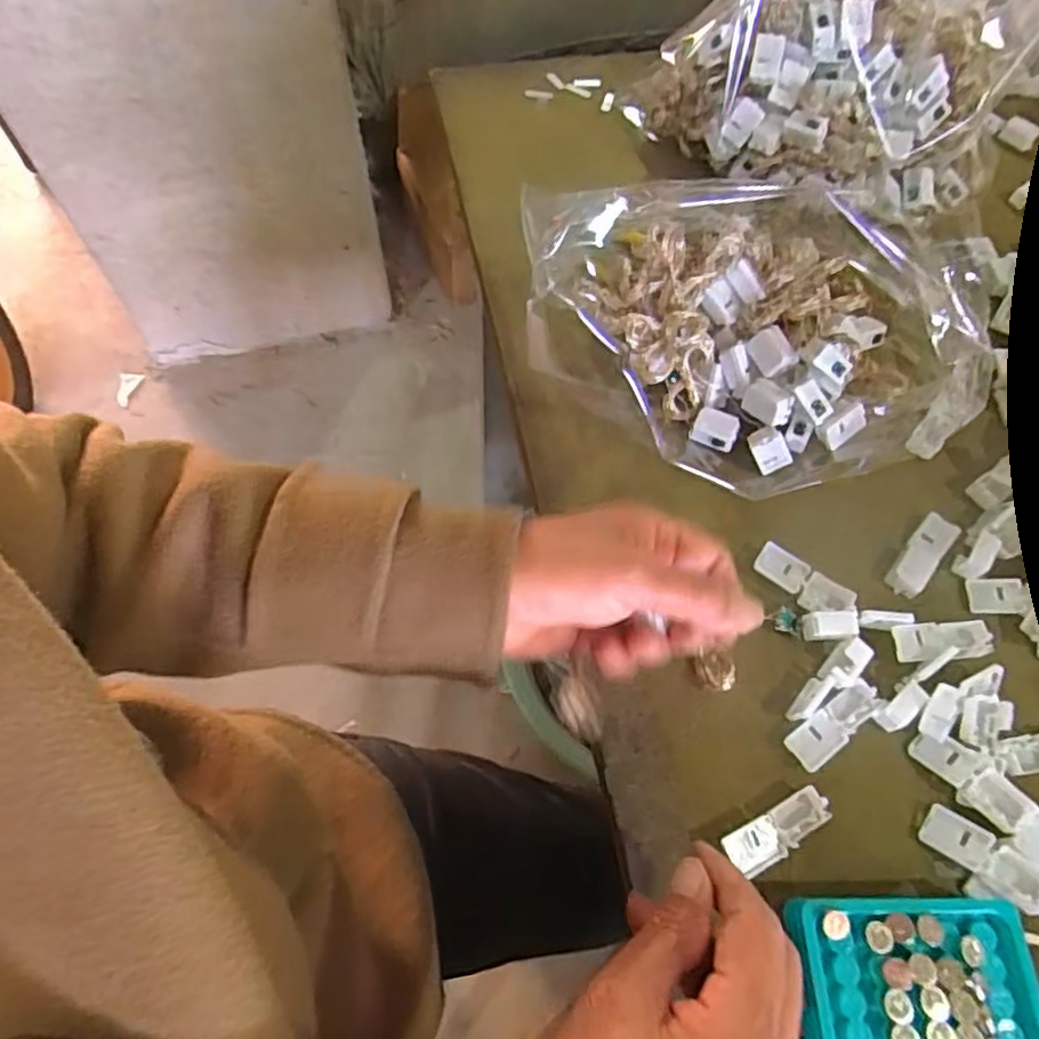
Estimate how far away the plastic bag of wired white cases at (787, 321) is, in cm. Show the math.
Endpoints: (527, 338), (991, 338)
True size ≈ 27.7 cm
Size in the image = 991 - 527 = 464 px
Focal length ≈ 710 px
Distance from the camera = focal length × true size / size in the image = 710 × 27.7 / 464 = 42.4 cm
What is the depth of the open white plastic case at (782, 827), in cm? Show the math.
Endpoints: (730, 861), (828, 800)
True size ≈ 5.4 cm
Size in the image = √((828 - 730)² + (861 - 800)²) = 115 px
Distance from the camera = focal length × true size / size in the image = 710 × 5.4 / 115 = 33.3 cm
